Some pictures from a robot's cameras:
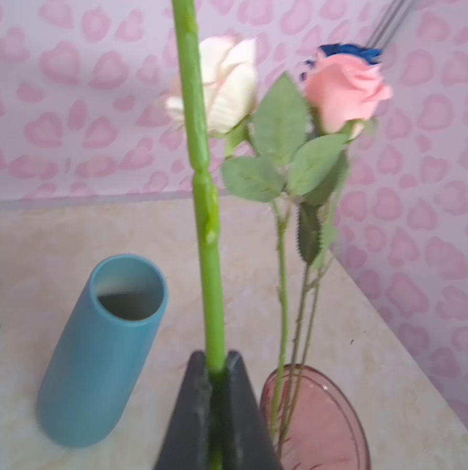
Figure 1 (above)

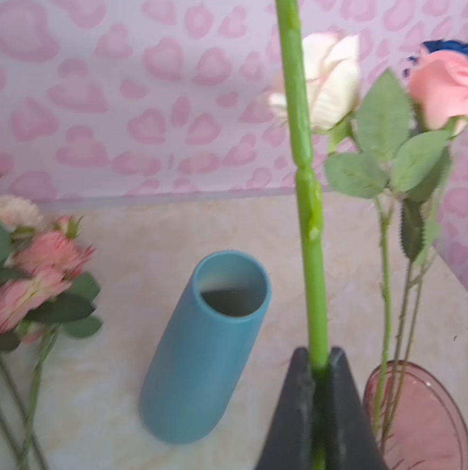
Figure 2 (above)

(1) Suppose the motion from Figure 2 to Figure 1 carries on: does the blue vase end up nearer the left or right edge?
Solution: Left
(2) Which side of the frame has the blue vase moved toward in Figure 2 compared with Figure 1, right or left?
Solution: Right
